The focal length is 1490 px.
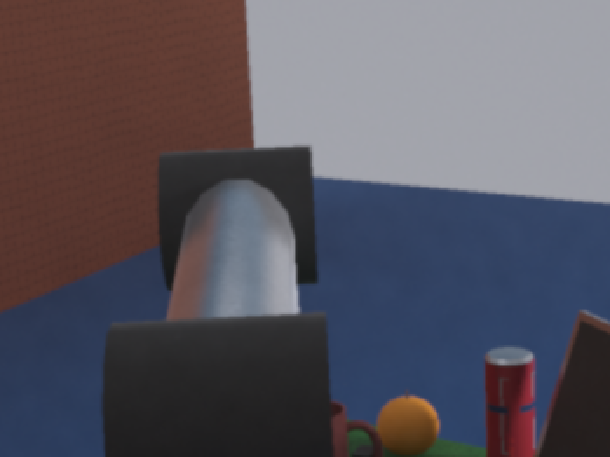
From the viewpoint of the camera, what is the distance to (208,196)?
107.5 cm

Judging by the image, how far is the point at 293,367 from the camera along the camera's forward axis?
750 mm

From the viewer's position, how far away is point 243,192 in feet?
3.483

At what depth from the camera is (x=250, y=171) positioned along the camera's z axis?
1.098 m

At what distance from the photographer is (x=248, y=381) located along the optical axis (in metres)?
0.747
